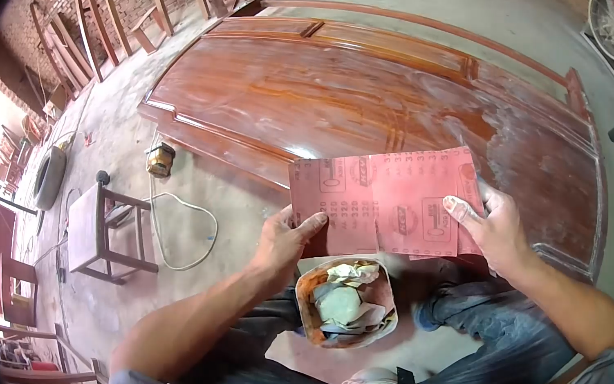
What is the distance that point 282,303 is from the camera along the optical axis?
55.1 centimetres

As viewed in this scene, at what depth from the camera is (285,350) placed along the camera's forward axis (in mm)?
660

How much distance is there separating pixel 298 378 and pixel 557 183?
2.455ft

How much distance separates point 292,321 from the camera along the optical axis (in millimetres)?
566

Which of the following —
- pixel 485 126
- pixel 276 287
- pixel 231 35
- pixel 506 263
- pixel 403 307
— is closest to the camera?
pixel 506 263

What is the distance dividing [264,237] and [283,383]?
0.22 meters

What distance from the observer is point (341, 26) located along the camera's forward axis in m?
0.79

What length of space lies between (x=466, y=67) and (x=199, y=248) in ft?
3.57

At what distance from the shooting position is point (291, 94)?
65.5 centimetres

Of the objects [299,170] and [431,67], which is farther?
[431,67]

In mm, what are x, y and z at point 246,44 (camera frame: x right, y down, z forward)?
(-246, -554, 817)

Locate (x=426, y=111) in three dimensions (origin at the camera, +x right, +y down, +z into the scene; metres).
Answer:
(0.295, -0.205, 0.558)

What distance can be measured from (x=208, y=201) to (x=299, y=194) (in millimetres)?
625

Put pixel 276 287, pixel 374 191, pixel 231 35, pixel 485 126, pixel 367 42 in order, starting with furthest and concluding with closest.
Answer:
pixel 231 35
pixel 367 42
pixel 485 126
pixel 374 191
pixel 276 287

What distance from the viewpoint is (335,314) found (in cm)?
58.3

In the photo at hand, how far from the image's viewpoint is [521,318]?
0.783 ft

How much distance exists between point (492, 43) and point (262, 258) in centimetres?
119.5

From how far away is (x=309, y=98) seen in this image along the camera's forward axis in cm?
64.4

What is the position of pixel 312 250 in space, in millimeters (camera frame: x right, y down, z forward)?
(7, 87, 371)

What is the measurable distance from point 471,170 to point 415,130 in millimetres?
344

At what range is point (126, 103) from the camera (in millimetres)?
1251

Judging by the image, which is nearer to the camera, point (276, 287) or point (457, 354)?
point (276, 287)

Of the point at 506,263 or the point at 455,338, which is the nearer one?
the point at 506,263
